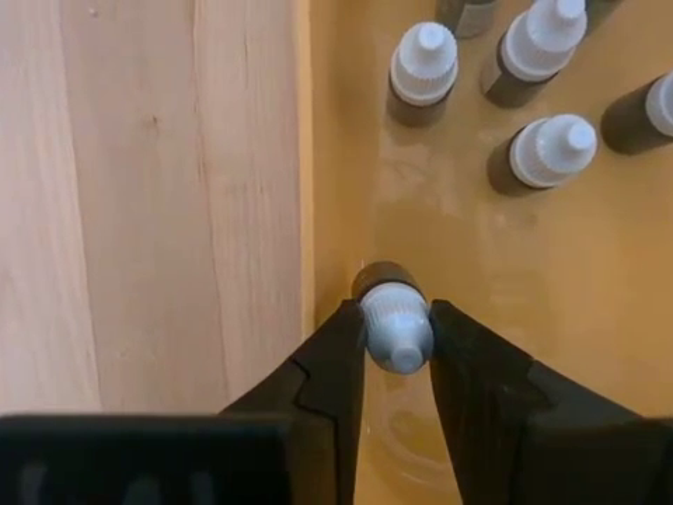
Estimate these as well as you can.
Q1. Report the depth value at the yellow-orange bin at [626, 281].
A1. Somewhere near 13.9 centimeters.

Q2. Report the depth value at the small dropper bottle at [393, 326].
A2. Somewhere near 9.5 centimeters.

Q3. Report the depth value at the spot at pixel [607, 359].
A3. Somewhere near 14.1 centimeters.

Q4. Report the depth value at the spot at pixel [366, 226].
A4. Somewhere near 14.8 centimeters.

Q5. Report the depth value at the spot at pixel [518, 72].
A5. Somewhere near 11.9 centimeters.

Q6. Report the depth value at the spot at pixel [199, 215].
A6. Somewhere near 15.8 centimeters.

